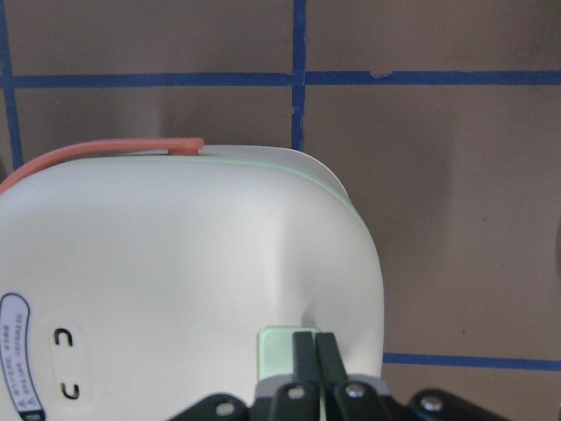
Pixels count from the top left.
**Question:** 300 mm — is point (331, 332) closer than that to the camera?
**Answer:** yes

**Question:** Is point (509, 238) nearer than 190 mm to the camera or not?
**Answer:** no

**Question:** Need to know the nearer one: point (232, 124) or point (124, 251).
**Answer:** point (124, 251)

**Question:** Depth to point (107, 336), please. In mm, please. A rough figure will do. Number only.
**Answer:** 177

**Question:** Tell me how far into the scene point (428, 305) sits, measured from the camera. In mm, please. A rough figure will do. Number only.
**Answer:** 345

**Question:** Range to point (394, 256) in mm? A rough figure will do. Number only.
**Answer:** 337

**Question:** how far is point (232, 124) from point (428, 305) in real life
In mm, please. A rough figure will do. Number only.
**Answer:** 223

